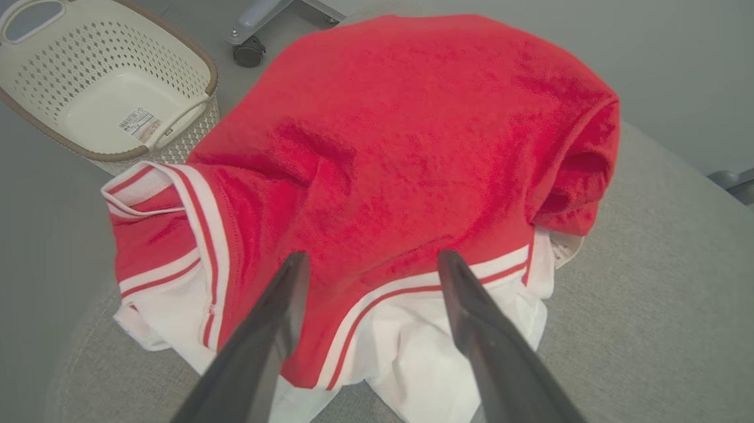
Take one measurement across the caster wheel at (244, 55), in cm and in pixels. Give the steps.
Real size ≈ 6.6 cm
Opposite edges: (235, 61), (263, 46)
Size in pixels = √((263 - 235)² + (61 - 46)²) = 32 px
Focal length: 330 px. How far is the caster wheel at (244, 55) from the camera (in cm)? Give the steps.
Depth = focal length × real size / size in pixels = 330 × 6.6 / 32 = 68.1 cm
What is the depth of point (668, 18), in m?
0.438
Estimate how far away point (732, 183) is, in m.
0.580
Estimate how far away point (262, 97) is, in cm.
15.8
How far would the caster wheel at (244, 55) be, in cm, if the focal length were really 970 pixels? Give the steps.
Depth = focal length × real size / size in pixels = 970 × 6.6 / 32 = 200.1 cm
